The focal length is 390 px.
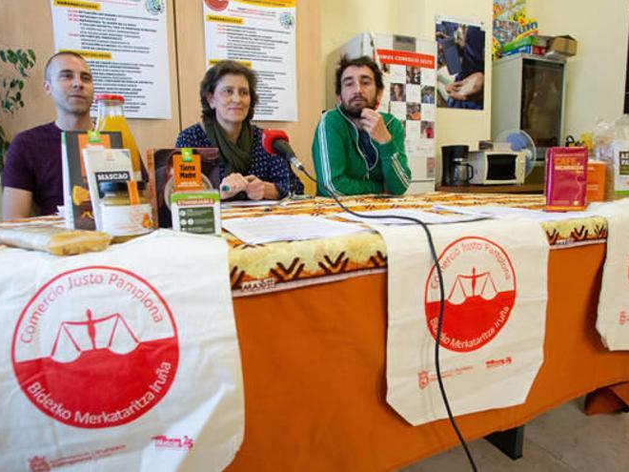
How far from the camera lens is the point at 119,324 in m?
0.45

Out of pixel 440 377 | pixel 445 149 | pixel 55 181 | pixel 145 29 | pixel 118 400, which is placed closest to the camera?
pixel 118 400

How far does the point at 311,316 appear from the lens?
587mm

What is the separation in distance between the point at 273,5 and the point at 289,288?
2.37 meters

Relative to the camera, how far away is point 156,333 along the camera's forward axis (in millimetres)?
462

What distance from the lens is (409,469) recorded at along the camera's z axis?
1.03m

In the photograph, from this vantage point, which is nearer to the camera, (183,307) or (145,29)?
(183,307)

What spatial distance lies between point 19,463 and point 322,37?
3053 mm

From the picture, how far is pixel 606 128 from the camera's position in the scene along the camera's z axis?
1.04m

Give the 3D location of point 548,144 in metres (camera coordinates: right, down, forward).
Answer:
(2.05, -0.80, 3.45)

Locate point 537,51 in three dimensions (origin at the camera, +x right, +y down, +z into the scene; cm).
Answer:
(185, -153, 325)

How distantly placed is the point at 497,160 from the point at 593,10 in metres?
1.82

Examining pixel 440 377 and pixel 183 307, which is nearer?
pixel 183 307

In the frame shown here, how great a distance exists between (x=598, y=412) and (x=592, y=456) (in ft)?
0.84

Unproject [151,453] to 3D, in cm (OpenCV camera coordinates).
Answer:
(-19, 25, 46)

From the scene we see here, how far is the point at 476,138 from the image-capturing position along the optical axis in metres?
3.29

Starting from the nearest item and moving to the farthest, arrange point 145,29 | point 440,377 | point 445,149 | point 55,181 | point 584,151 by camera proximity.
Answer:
point 440,377 → point 584,151 → point 55,181 → point 145,29 → point 445,149

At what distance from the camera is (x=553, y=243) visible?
780 mm

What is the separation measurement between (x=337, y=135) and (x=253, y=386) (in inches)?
54.2

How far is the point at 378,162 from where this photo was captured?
178 cm

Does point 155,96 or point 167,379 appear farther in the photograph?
point 155,96

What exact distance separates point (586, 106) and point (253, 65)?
2992 millimetres

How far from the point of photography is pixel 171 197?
2.01 feet
